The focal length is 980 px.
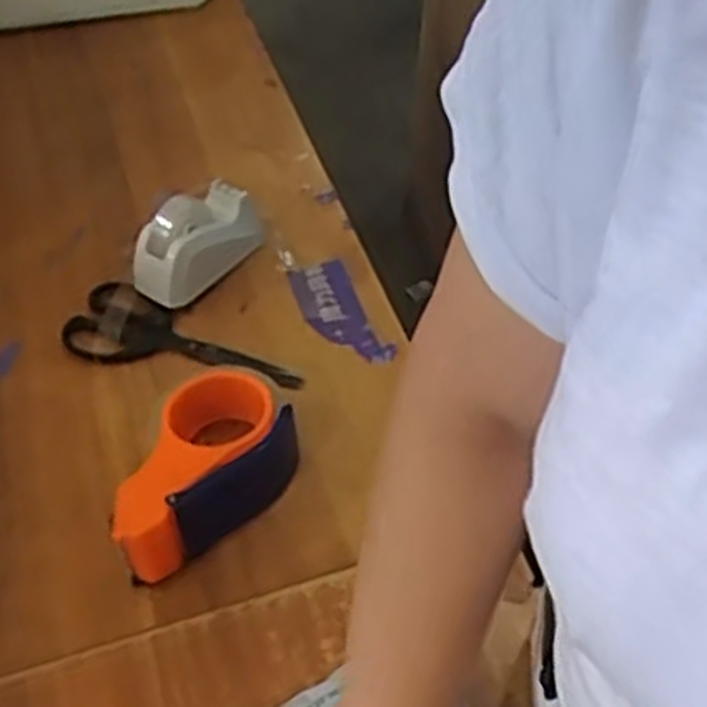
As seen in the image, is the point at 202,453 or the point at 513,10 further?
the point at 202,453

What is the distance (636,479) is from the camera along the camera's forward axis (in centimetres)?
24.0

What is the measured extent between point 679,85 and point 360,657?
32.5cm

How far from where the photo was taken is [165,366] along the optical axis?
0.788 m

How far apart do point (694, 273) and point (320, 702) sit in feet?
1.323

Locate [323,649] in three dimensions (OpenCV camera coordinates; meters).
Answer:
(-0.019, 0.188, 0.633)

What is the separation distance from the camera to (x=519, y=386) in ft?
1.376

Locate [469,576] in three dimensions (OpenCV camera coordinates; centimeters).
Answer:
(5.2, 9.9, 44.2)

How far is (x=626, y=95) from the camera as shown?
0.819ft

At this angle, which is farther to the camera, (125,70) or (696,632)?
(125,70)

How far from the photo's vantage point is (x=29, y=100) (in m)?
1.043

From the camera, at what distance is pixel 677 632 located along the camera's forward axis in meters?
0.235

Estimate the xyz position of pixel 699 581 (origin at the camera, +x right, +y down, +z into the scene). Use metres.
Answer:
(0.079, 0.052, 0.227)

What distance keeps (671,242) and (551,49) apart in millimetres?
70

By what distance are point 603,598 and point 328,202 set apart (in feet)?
2.327

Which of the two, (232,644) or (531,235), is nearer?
(531,235)

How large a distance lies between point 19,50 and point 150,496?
656 mm

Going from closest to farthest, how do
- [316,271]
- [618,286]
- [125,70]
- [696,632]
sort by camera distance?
[696,632]
[618,286]
[316,271]
[125,70]

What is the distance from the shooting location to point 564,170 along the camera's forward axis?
278 millimetres

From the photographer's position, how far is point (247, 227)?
862 millimetres

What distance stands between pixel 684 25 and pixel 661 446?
0.100m

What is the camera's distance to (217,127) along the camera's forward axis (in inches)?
39.36

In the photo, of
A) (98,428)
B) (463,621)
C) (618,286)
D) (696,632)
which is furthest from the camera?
(98,428)
